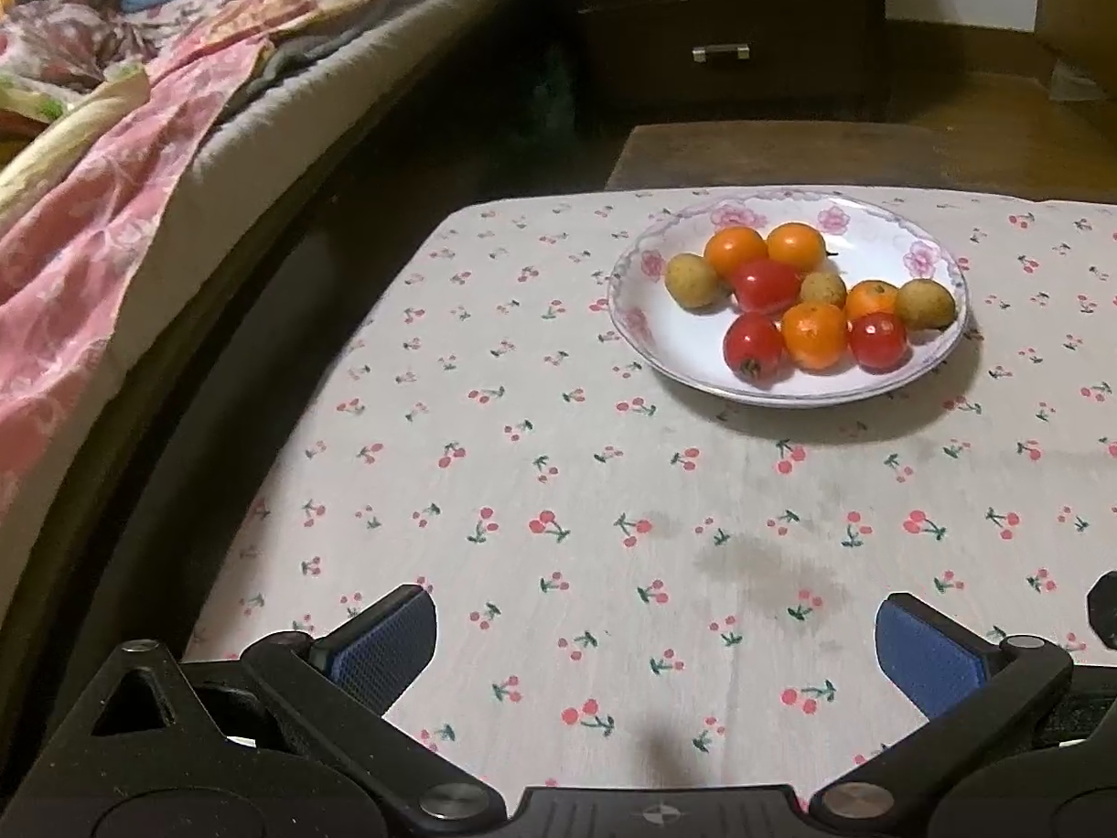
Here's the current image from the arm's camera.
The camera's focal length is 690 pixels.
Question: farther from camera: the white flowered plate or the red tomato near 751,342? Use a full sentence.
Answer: In terms of distance to the camera, between the white flowered plate and the red tomato near 751,342 the larger belongs to the white flowered plate.

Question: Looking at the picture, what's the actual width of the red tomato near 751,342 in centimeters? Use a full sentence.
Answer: The real width of the red tomato near 751,342 is roughly 3.1 centimetres.

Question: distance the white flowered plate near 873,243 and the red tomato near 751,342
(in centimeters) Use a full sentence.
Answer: The white flowered plate near 873,243 and the red tomato near 751,342 sit about 12.7 centimetres from each other.

